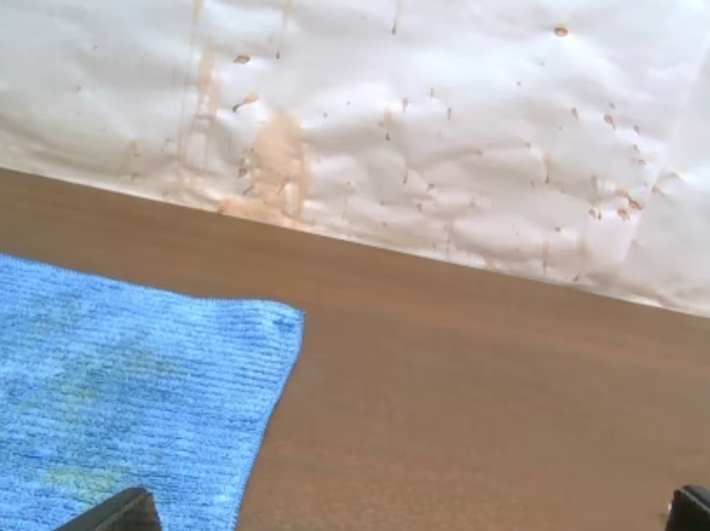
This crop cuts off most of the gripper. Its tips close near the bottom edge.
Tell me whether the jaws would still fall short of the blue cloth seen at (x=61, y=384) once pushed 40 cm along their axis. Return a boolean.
false
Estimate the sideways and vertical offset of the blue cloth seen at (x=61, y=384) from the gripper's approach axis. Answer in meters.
left: 0.216 m, down: 0.113 m
